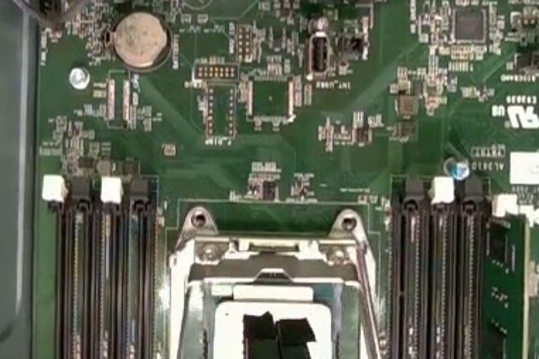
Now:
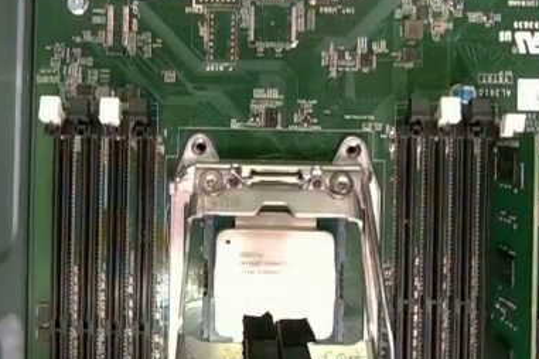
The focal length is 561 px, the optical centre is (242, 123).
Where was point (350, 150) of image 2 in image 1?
[346, 222]
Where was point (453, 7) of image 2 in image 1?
[447, 82]
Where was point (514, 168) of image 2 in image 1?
[505, 249]
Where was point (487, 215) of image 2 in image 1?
[480, 288]
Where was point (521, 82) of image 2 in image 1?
[513, 156]
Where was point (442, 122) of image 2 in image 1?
[435, 201]
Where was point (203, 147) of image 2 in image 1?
[202, 219]
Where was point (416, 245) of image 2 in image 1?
[410, 315]
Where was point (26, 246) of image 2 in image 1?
[29, 315]
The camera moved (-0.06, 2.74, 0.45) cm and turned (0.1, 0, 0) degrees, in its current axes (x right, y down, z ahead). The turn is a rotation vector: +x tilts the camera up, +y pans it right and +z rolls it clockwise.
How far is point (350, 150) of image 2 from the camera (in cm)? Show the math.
Match in image 1: (346, 222)
Lens distortion: small
With the camera's turn undone = (346, 222) rotated by (-0.1, 0, 0) degrees = (346, 223)
Shift in y = 223 - 150 = 73 px
Pixels from centre = 223 - 123 = 100 px
Depth = (focal length × move down - pixels from centre × move ahead) / shift = (561 × 2.74 - 100 × 0.45) / 73 = (1537.14 - 45) / 73 = 1492.14 / 73 = 20.4 cm
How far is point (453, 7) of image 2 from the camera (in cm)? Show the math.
Match in image 1: (447, 82)
Lens distortion: small
With the camera's turn undone = (447, 82) rotated by (-0.1, 0, 0) degrees = (447, 83)
Shift in y = 83 - 7 = 76 px
Pixels from centre = 83 - 123 = -40 px
Depth = (focal length × move down - pixels from centre × move ahead) / shift = (561 × 2.74 - (-40) × 0.45) / 76 = (1537.14 - (-18)) / 76 = 1555.14 / 76 = 20.5 cm
